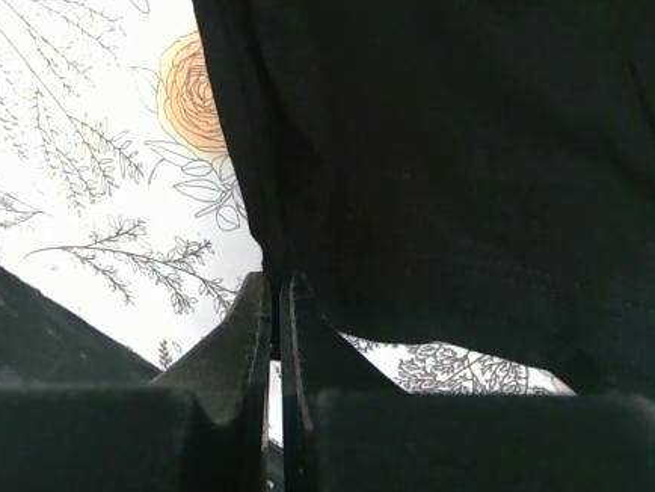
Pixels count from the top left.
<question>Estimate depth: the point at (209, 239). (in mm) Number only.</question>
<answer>203</answer>
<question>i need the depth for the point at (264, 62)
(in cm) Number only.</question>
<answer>15.8</answer>
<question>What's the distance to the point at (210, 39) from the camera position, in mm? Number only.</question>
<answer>157</answer>
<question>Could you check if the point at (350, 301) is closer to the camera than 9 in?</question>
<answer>Yes</answer>
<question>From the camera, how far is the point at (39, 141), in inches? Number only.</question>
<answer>8.0</answer>
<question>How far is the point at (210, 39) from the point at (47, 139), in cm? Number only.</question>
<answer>8.5</answer>
